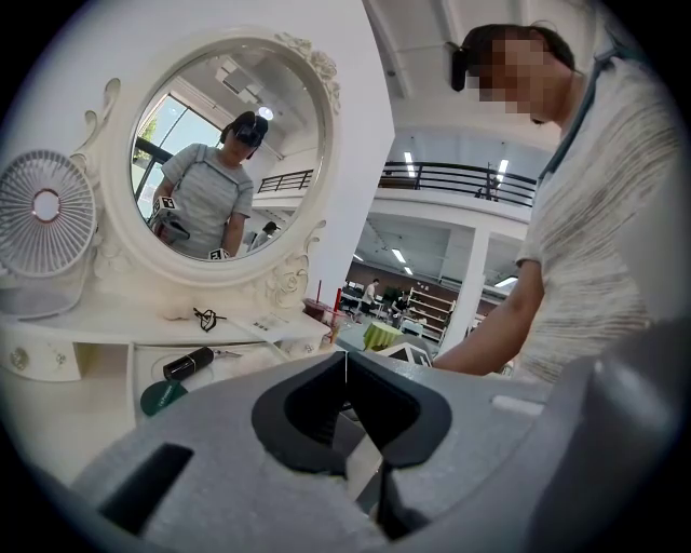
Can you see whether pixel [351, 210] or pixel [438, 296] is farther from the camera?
Pixel [438, 296].

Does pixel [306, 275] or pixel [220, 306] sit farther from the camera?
Pixel [306, 275].

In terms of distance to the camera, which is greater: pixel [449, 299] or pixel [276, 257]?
Pixel [449, 299].

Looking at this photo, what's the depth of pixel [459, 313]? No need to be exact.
1976 millimeters.

